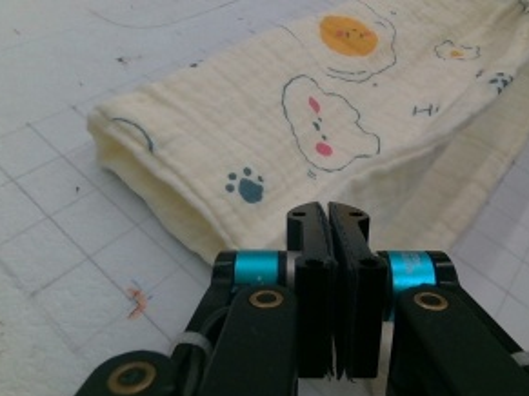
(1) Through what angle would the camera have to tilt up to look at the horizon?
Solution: 49 deg.
